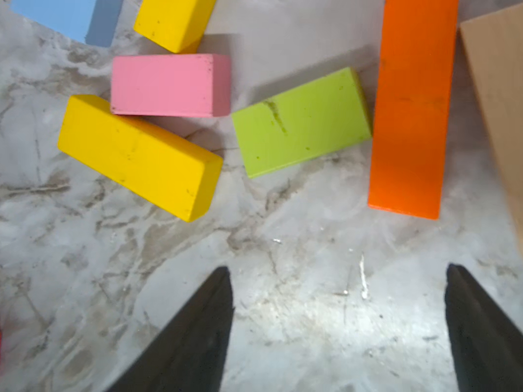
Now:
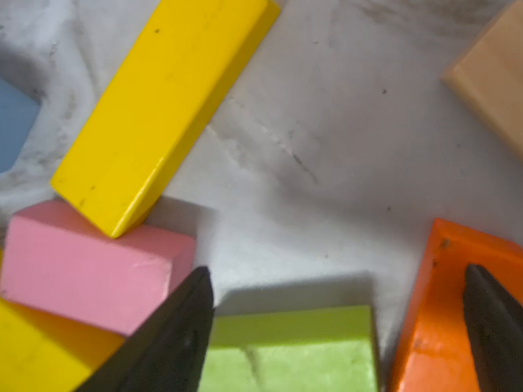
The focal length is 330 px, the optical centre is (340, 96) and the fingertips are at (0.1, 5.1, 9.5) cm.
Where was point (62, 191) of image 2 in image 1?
[140, 31]
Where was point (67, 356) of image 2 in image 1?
[156, 141]
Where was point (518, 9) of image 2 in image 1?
out of view
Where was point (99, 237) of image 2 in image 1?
[167, 54]
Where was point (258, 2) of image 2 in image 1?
out of view
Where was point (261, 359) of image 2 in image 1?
[278, 106]
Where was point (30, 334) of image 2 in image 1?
[132, 132]
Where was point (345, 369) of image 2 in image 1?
[337, 92]
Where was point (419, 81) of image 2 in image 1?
out of view
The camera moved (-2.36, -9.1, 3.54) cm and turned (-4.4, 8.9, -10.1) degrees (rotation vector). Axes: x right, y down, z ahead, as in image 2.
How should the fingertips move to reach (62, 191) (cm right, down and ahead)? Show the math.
Match in image 1: (140, 31)
Lens distortion: small
Corrected for the turn = (140, 31) rotated by (4.4, -8.9, 10.1) degrees = (76, -49)
Parallax in y = -49 - 191 = -240 px
Pixels from centre = -49 - 96 = -145 px
Depth = (focal length * move down - pixels from centre * move ahead) / parallax = (330 * (-9.1) - (-145) * 3.54) / (-240) = (-3003 - (-513.3)) / (-240) = -2489.7 / (-240) = 10.4 cm
Right of the camera ≈ -8.8 cm
Down from the camera ≈ 2.8 cm
Offset = (right, down, depth) - fingertips = (-8.8, 2.8, 10.4) - (0.1, 5.1, 9.5) = (-8.9, -2.3, 0.9) cm
Between the fingers? no
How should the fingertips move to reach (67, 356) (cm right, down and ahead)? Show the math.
Match in image 1: (156, 141)
Lens distortion: small
Corrected for the turn = (156, 141) rotated by (4.4, -8.9, 10.1) degrees = (79, 78)
Parallax in y = 78 - 356 = -278 px
Pixels from centre = 78 - 96 = -18 px
Depth = (focal length * move down - pixels from centre * move ahead) / parallax = (330 * (-9.1) - (-18) * 3.54) / (-278) = (-3003 - (-63.72)) / (-278) = -2939.28 / (-278) = 10.6 cm
Right of the camera ≈ -8.8 cm
Down from the camera ≈ 7.8 cm
Offset = (right, down, depth) - fingertips = (-8.8, 7.8, 10.6) - (0.1, 5.1, 9.5) = (-8.9, 2.7, 1.1) cm
Between the fingers? no
